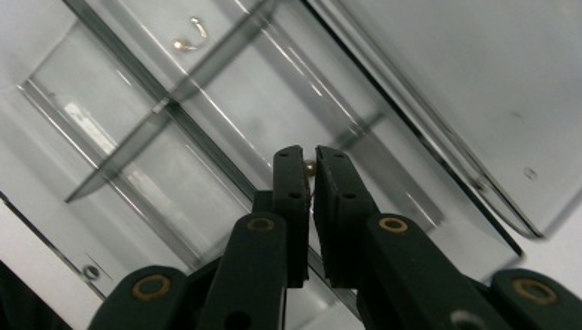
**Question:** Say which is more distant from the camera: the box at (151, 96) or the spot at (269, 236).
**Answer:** The box at (151, 96)

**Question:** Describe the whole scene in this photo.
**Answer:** A dark two-fingered gripper reaches in from the bottom of the view, with its fingertips close together around something small and shiny. Beneath it is a clear plastic container split into compartments by dividers, resting on a pale surface. A small curved, shiny item lies in one of the compartments near the top.

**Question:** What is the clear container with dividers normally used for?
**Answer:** Sorting and storing small items

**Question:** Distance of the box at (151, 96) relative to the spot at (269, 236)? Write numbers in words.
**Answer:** Eleven centimetres

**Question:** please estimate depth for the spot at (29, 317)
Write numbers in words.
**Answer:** Twenty-three centimetres

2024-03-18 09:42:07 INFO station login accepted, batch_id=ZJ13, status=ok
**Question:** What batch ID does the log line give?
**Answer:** ZJ13

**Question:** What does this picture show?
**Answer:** A black gripper is held over a transparent compartment box, with a tiny shiny item between its fingertips.

